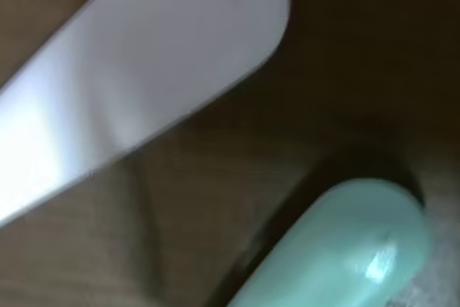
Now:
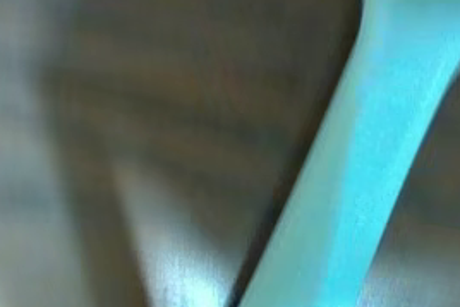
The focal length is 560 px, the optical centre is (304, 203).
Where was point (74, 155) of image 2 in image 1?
out of view
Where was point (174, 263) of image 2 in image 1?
out of view
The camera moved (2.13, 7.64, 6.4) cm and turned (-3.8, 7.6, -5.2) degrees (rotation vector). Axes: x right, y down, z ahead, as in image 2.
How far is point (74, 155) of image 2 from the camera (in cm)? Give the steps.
Match in image 1: out of view, so can't triangulate
Depth by eye ≈ 7.5 cm
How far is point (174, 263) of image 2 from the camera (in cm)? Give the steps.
Match in image 1: out of view, so can't triangulate
Depth by eye ≈ 8.3 cm
